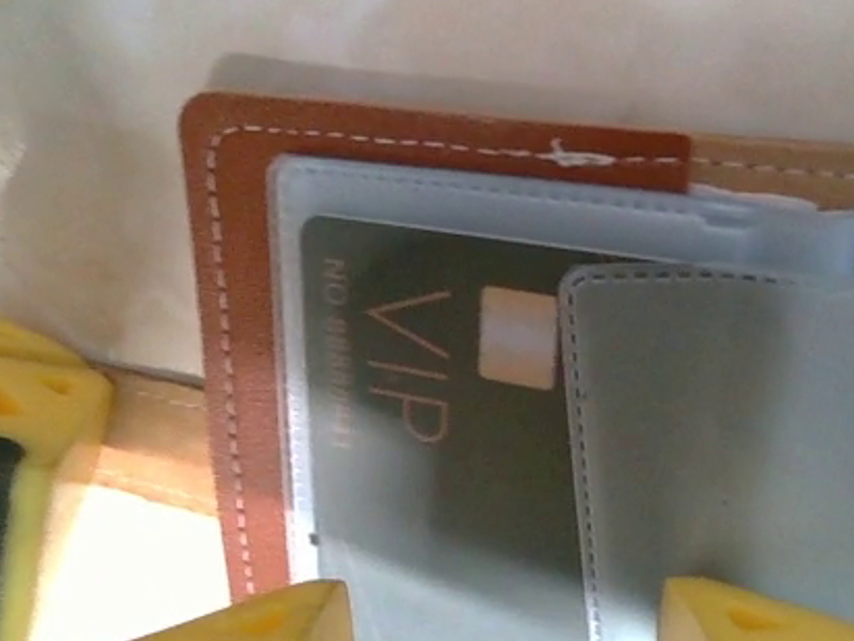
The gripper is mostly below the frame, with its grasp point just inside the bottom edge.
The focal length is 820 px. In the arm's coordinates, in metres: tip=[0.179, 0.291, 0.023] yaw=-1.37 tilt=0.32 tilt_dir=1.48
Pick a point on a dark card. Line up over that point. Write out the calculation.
Dark card: at (440, 447)
Spot straight below the gripper: (523, 580)
Error right in the picture ≈ -0.011 m
Error up in the picture ≈ 0.017 m
Picture right, in the arm's axes = (cos(yaw), sin(yaw)) = (cos(-1.37), sin(-1.37)) = (0.199, -0.980)
Picture up, in the arm's axes = (-sin(yaw), cos(yaw)) = (0.980, 0.199)
Move = error right × picture right + error up × picture up = -0.011 × (0.199, -0.980) + 0.017 × (0.980, 0.199) = (0.014, 0.014) m
Goal = tip + move = (0.179, 0.291) + (0.014, 0.014) = (0.193, 0.305) m
Distance to move = √(0.014² + 0.014²) = 0.01980 m
Lined up before moving (within 0.02 m)? 0.01980 < 0.02, so yes
